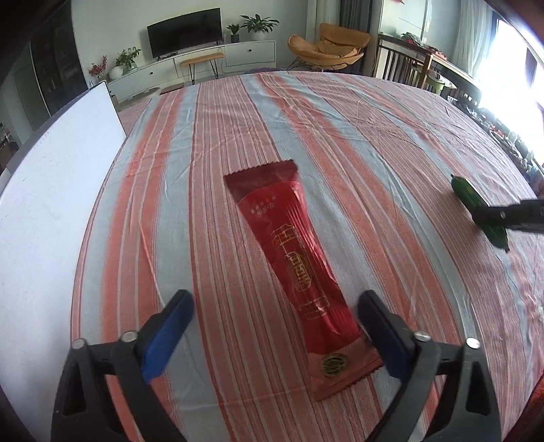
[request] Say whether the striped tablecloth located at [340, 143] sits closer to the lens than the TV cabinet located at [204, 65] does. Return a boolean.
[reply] True
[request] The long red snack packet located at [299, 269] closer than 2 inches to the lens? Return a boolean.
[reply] False
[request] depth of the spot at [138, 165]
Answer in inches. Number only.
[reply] 6.8
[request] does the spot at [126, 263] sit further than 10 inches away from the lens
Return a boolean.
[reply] False
